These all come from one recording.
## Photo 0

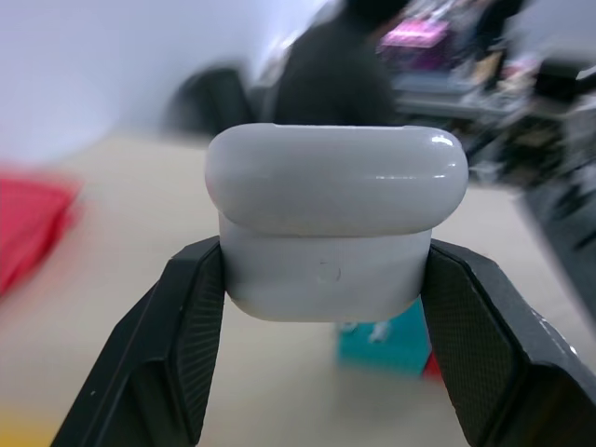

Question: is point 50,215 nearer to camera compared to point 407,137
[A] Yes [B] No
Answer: B

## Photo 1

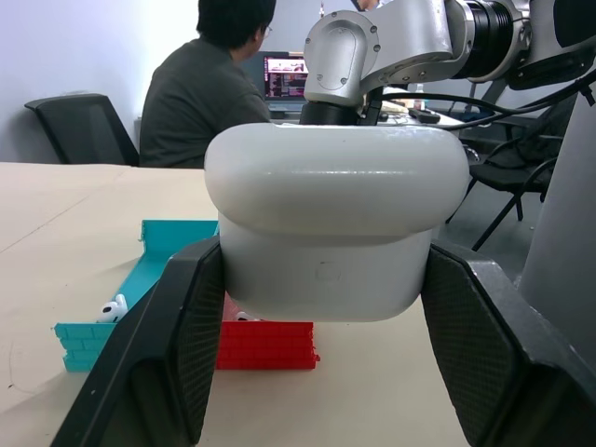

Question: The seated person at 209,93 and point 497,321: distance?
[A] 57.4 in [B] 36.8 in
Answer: B

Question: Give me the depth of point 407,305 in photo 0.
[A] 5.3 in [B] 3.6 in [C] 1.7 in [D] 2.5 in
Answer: B

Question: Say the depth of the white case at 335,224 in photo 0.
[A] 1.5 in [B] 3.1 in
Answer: B

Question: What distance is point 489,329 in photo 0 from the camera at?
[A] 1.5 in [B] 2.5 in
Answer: B

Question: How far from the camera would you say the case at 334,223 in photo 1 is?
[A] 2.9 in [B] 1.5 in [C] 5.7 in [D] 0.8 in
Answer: A

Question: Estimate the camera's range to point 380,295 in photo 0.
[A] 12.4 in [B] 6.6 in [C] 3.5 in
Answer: C

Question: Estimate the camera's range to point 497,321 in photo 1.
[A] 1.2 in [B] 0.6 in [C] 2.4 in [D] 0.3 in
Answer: C

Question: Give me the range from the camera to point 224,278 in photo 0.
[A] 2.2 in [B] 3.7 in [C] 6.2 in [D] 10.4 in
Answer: B

